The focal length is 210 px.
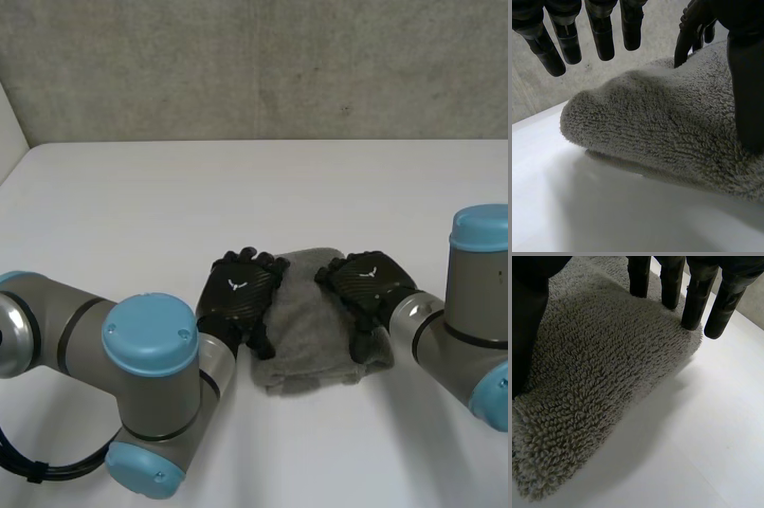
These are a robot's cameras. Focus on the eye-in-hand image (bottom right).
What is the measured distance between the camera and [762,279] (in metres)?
0.54

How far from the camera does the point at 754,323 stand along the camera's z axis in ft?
1.88

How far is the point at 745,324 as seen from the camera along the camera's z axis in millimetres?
518

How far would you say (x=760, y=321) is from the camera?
56.5 cm

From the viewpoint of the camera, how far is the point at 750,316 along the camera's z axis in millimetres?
575

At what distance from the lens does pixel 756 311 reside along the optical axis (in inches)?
22.17

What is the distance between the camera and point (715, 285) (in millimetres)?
614
